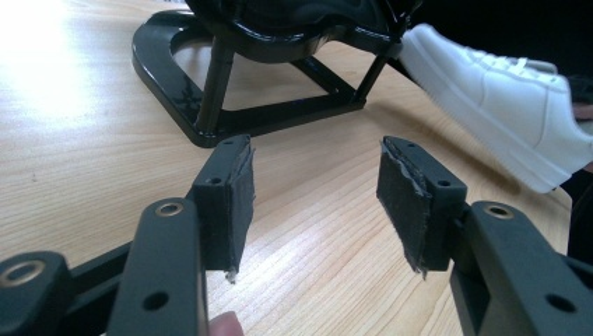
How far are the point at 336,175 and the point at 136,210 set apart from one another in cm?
17.7

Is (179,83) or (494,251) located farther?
(179,83)

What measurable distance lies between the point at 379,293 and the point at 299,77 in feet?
1.007

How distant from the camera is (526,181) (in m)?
0.378

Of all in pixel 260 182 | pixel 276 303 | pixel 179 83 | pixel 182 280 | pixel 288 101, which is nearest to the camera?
pixel 182 280

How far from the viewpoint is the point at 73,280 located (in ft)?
0.200

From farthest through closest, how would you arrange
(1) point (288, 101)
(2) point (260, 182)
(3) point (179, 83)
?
(1) point (288, 101) > (3) point (179, 83) > (2) point (260, 182)

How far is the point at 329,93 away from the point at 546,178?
0.287m

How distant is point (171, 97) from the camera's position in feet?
0.874

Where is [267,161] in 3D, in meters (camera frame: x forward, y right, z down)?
(0.273, -0.024, -0.005)

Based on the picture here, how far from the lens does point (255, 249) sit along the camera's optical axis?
0.203 metres

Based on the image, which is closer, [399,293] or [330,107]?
[399,293]

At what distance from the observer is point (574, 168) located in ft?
1.142

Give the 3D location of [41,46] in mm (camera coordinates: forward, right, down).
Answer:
(269, -227, -108)

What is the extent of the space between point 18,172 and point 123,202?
2.38 inches

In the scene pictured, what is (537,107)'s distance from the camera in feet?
1.152

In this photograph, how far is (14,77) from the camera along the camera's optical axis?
0.232 metres

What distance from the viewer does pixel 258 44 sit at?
20.2 cm

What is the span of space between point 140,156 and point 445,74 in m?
0.366

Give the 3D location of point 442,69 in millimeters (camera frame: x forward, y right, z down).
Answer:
(386, 189, -126)

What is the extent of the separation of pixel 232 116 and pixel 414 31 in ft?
0.879

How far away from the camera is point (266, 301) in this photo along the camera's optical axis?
0.180 m

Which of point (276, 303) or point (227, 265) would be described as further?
point (276, 303)
